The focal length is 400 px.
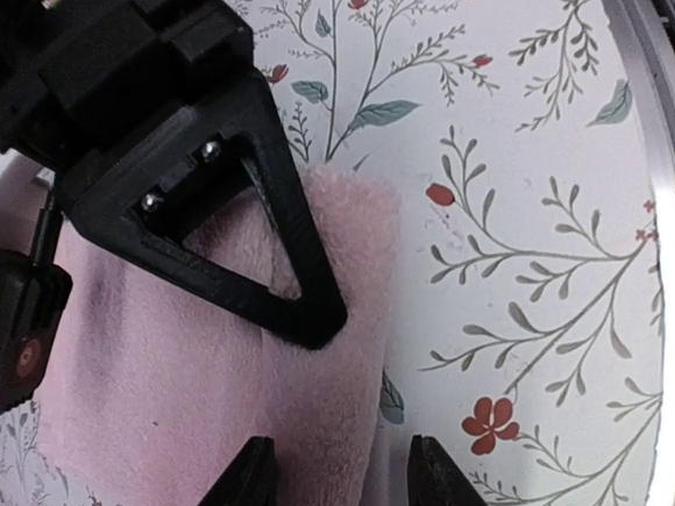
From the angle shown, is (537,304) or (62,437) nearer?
(537,304)

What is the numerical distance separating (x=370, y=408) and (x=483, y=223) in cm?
7.1

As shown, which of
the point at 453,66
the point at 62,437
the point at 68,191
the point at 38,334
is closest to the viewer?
the point at 68,191

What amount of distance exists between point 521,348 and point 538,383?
12mm

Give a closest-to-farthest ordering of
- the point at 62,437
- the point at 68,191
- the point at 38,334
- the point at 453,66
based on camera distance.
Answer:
the point at 68,191 → the point at 38,334 → the point at 453,66 → the point at 62,437

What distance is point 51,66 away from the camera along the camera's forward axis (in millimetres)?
66

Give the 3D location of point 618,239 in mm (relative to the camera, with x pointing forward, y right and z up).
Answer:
(106, 90, 5)

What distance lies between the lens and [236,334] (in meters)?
0.140

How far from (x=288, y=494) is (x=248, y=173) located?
10.6 centimetres

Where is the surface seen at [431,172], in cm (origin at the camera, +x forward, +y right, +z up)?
(13.9, 3.4, 2.9)

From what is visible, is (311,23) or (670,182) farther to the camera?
(311,23)

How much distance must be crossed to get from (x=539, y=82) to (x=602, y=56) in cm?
3.1

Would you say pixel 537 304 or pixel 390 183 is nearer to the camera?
pixel 537 304

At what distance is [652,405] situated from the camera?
0.089m

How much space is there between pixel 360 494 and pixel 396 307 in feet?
0.214

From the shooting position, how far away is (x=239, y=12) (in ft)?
0.713

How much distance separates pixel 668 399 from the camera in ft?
0.286

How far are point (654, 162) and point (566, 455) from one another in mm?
102

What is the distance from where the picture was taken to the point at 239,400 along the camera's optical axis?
134mm

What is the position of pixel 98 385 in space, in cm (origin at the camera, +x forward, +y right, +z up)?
(17.4, -12.5, -6.9)

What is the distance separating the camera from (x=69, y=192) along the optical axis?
8.8 cm

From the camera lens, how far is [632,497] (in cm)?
8.4

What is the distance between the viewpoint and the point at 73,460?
0.169 m
